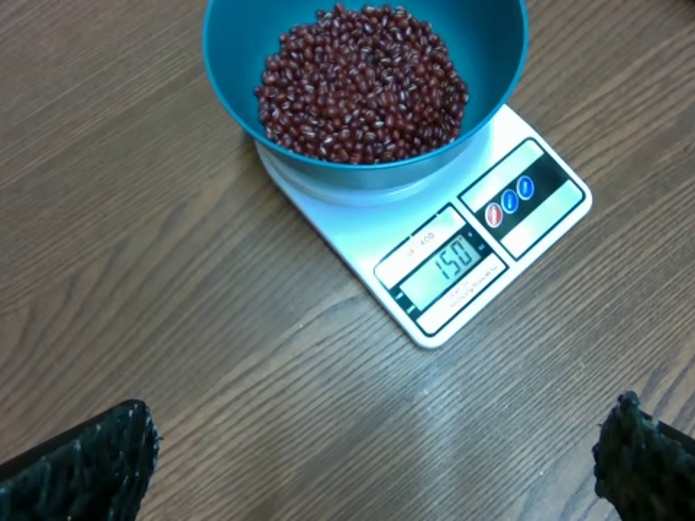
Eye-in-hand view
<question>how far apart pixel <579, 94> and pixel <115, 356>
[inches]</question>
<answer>14.5</answer>
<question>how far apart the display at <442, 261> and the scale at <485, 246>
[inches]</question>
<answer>1.2</answer>
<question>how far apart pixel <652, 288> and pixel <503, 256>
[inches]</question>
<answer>4.0</answer>
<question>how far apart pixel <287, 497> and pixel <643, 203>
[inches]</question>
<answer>11.7</answer>
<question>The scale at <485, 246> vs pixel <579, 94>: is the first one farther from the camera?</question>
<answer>Nope</answer>
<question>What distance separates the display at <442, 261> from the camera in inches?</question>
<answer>11.3</answer>
